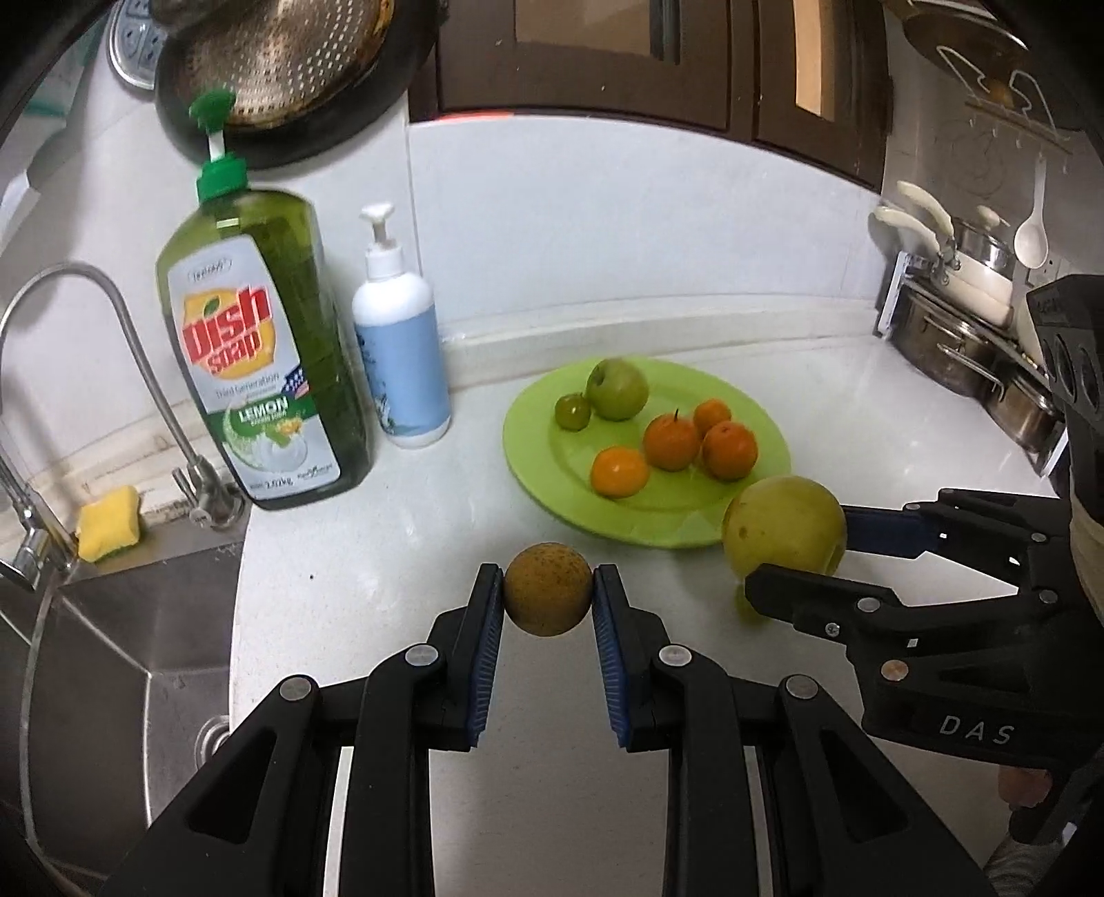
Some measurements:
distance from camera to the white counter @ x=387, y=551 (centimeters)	26
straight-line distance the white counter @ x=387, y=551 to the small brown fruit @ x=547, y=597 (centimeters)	18
